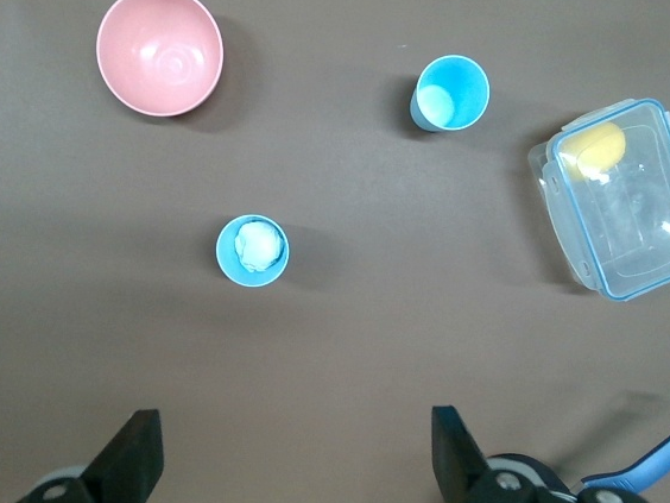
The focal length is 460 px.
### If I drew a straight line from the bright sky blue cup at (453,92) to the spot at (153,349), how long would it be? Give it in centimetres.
48.3 cm.

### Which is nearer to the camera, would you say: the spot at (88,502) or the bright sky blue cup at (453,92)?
The spot at (88,502).

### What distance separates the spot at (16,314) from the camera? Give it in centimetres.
56.3 cm.

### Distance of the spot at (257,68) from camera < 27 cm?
No.

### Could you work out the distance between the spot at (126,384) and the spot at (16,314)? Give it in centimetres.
16.1 cm.

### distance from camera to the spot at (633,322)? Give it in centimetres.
59.6 cm.

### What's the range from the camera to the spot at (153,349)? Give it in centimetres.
57.5 cm.

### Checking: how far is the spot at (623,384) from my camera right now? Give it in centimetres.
60.5 cm.

